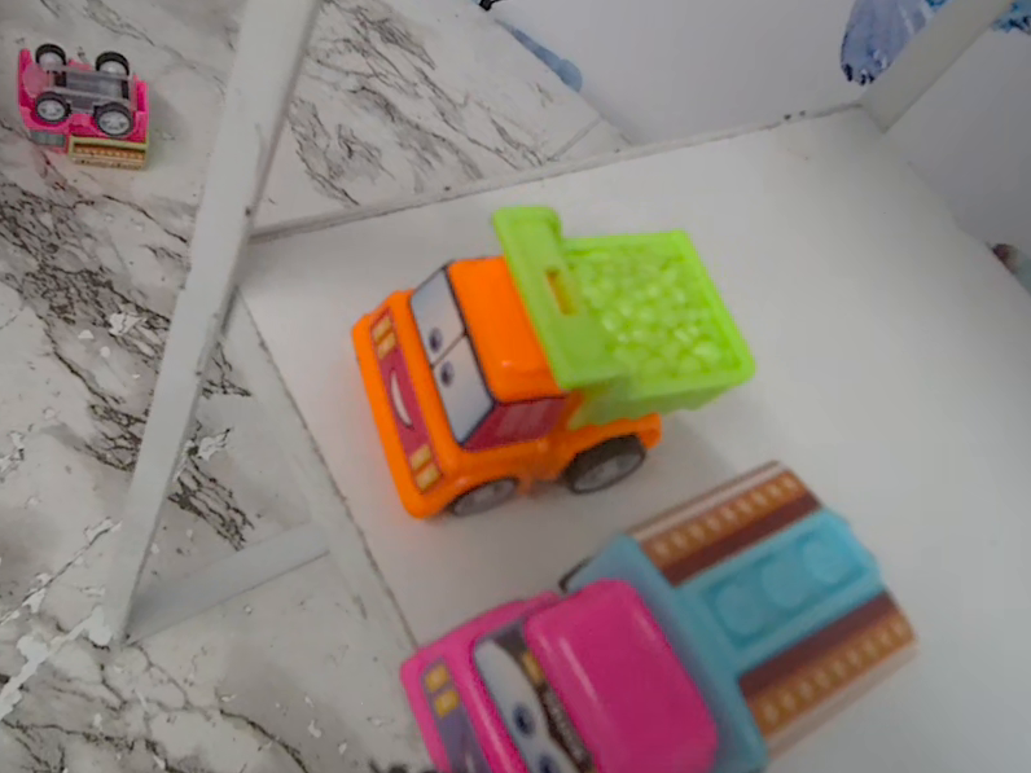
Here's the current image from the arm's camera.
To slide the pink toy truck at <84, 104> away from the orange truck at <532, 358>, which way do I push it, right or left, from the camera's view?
Left
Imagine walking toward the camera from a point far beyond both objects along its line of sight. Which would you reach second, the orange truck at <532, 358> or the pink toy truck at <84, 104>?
The orange truck
